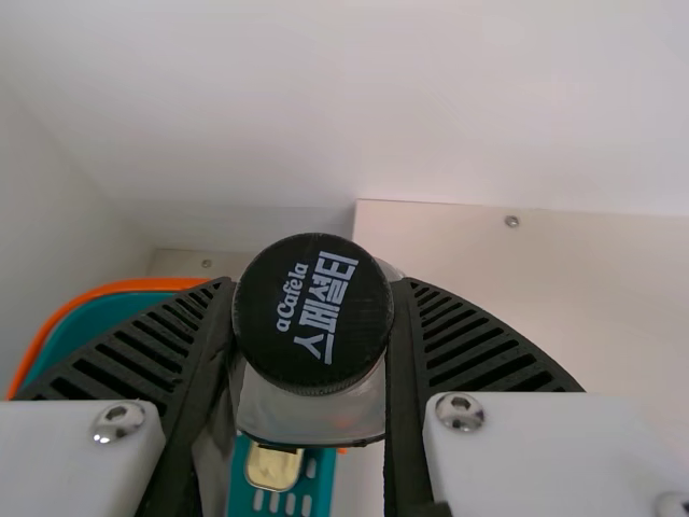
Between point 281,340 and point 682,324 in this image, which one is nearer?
point 281,340

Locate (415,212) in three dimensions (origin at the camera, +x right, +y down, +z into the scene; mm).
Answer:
(78, -43, 467)

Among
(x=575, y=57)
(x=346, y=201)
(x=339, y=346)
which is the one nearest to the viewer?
(x=339, y=346)

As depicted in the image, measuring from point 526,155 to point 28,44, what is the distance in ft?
1.446

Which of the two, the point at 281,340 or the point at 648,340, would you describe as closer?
the point at 281,340

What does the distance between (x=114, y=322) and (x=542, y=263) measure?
1.403 ft

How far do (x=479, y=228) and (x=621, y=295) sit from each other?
150 mm

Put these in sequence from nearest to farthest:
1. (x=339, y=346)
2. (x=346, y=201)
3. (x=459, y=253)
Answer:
1. (x=339, y=346)
2. (x=459, y=253)
3. (x=346, y=201)

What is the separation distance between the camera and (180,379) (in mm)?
82

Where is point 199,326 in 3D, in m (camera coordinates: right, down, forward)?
(-0.034, 0.018, 0.099)

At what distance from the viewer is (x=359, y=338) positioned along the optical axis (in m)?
0.096

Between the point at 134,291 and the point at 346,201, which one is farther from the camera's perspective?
the point at 346,201

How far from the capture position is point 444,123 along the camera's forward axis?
370 mm

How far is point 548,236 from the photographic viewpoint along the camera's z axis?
1.457ft

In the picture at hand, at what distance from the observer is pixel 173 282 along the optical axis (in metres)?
0.389

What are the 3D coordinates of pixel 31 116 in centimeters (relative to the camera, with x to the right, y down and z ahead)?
(-30.5, -13.1, 40.5)

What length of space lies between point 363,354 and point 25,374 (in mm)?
362

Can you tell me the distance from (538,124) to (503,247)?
13.2cm

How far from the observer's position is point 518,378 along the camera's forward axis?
82 millimetres

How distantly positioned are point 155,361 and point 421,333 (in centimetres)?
5.9

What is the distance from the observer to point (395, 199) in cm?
47.2

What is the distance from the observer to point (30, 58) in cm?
35.3

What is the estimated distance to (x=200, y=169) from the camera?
0.456 meters
